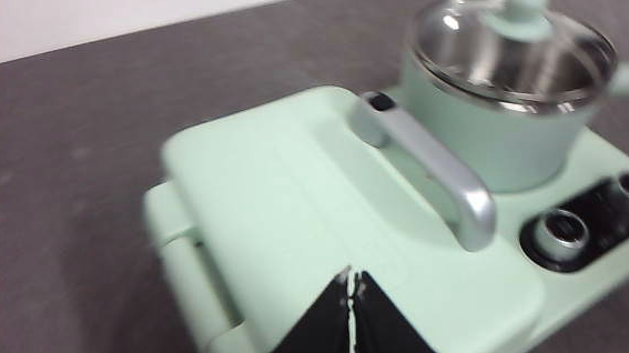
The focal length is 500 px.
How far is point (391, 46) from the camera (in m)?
0.655
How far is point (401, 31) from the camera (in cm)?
68.3
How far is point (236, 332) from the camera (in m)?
0.280
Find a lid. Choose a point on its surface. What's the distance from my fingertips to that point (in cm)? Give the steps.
Where the fingertips would meet: at (356, 289), depth ~ 12.3 cm
Lid: at (497, 48), depth ~ 38.6 cm
Ahead = object depth - fingertip depth = 38.6 - 12.3 = 26.3 cm
Right of the fingertips ~ 11.0 cm
Down from the fingertips ~ -12.1 cm
Straight-line distance = sqrt(ahead**2 + right**2 + down**2) = sqrt(26.3**2 + 11.0**2 + (-12.1)**2) = 31.0 cm
